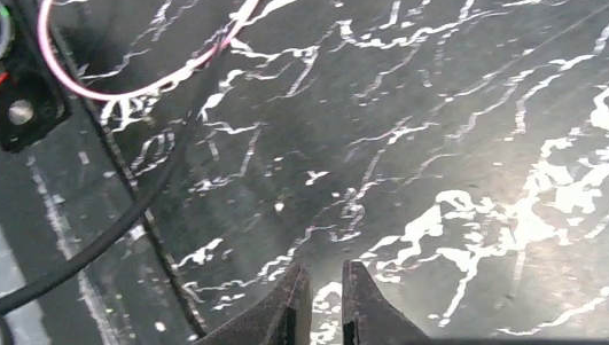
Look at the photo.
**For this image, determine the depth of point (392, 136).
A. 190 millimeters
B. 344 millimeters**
B

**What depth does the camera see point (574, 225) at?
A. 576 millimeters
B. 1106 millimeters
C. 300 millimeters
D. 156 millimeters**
C

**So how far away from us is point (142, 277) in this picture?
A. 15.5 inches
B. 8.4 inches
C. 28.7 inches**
A

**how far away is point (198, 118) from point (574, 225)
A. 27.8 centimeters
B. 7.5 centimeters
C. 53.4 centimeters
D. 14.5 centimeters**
A

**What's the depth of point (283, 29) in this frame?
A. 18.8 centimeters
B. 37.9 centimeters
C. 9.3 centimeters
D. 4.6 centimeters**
B

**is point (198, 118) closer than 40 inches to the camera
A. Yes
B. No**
A

